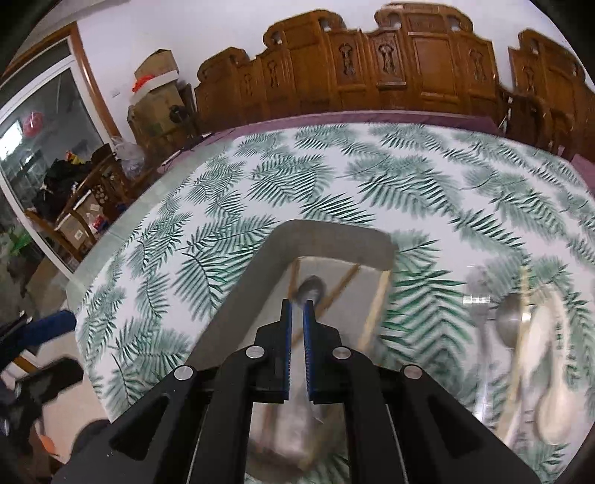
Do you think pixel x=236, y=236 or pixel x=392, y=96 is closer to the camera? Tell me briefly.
Pixel x=236, y=236, I think.

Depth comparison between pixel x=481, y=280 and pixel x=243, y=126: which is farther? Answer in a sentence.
That would be pixel x=243, y=126.

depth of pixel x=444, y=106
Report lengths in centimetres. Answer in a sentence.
Its depth is about 77.7 cm.

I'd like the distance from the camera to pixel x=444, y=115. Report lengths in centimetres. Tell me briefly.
Around 75.9 cm.

